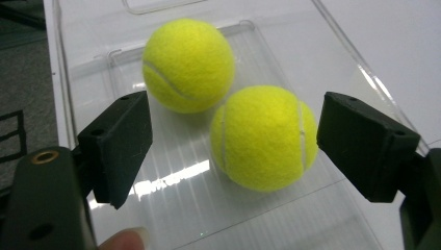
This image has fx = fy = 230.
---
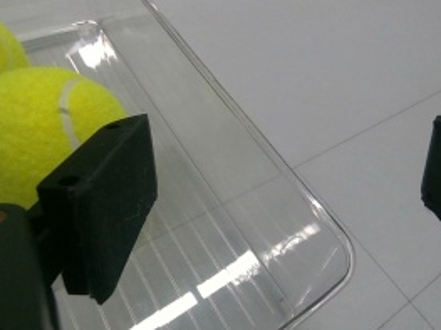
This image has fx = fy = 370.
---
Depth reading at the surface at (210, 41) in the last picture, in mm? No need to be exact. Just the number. 274
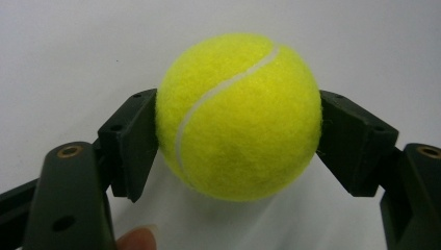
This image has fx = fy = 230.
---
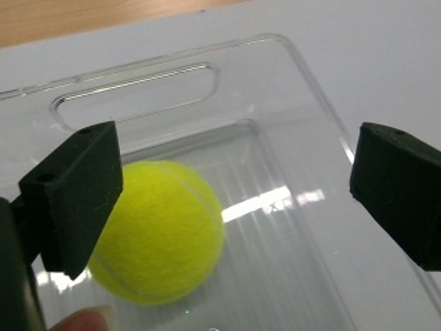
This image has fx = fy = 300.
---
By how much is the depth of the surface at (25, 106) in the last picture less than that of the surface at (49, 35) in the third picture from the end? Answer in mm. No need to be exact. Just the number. 135
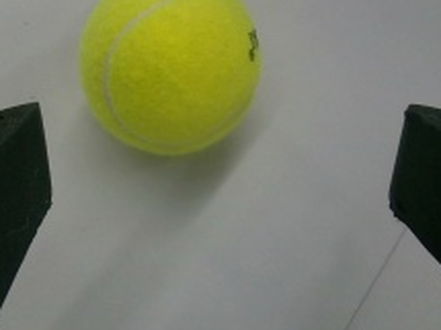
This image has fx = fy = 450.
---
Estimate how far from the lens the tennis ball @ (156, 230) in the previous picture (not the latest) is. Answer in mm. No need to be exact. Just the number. 119
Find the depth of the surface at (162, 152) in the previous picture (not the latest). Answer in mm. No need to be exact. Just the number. 201
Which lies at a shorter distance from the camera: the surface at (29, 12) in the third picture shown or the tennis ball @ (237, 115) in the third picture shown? tennis ball @ (237, 115) in the third picture shown
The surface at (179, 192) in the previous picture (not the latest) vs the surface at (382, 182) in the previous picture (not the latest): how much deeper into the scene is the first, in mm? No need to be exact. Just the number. 38
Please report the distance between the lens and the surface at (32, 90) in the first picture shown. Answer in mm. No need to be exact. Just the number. 958
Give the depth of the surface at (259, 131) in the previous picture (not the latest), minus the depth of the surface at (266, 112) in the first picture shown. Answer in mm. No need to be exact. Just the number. 91
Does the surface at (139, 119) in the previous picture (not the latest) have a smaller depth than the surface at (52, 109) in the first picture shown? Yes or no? Yes
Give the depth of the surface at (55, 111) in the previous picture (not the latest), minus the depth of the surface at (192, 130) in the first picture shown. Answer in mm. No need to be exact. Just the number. -40
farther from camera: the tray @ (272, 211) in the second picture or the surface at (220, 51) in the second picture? surface at (220, 51) in the second picture
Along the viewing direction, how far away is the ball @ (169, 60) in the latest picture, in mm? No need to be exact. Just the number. 134
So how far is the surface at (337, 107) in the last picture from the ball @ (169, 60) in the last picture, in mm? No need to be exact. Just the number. 105
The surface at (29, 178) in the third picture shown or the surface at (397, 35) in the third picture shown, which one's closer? surface at (29, 178) in the third picture shown
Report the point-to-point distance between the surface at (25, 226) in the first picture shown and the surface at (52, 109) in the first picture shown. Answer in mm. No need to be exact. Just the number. 1097
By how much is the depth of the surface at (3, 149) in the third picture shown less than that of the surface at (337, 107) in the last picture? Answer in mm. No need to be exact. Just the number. 109
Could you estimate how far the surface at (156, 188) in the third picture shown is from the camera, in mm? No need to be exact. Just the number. 109
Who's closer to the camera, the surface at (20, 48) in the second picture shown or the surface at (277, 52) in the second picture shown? surface at (20, 48) in the second picture shown
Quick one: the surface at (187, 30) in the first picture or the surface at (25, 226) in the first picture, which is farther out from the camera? surface at (187, 30) in the first picture
